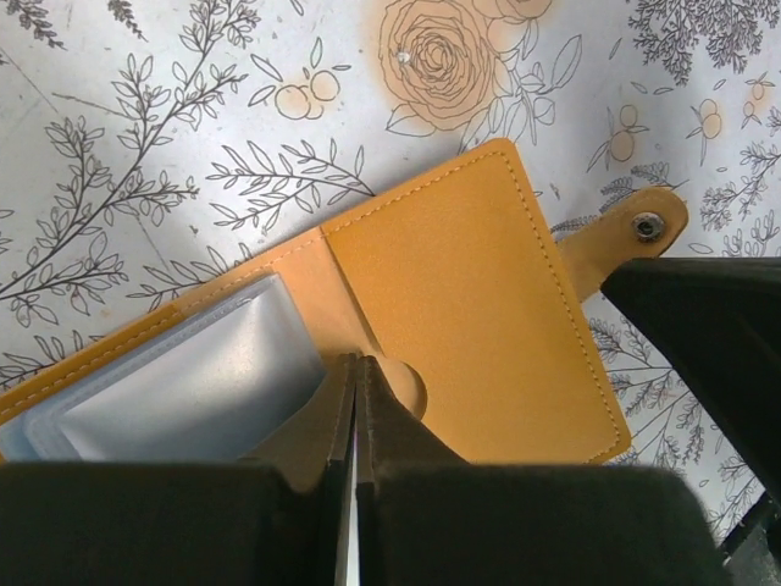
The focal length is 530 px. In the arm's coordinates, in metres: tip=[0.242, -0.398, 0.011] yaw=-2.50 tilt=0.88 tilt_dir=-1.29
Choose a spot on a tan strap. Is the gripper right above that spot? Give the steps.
Tan strap: pixel (604, 244)
Going straight down, the gripper lands at: (351, 361)
Offset right in the image ≈ 0.082 m
Offset up in the image ≈ 0.035 m
Image right, in the arm's axes = (cos(yaw), sin(yaw)) = (cos(-2.50), sin(-2.50)) = (-0.801, -0.598)
Image up, in the arm's axes = (-sin(yaw), cos(yaw)) = (0.598, -0.801)
Move = offset right * image right + offset up * image up = 0.082 * (-0.801, -0.598) + 0.035 * (0.598, -0.801) = (-0.045, -0.077) m
Target = tip + move = (0.242, -0.398) + (-0.045, -0.077) = (0.197, -0.475) m
Distance to move = sqrt((-0.045)^2 + (-0.077)^2) = 0.089 m
Lined up (within 0.02 m)? 0.089 >= 0.02, so no
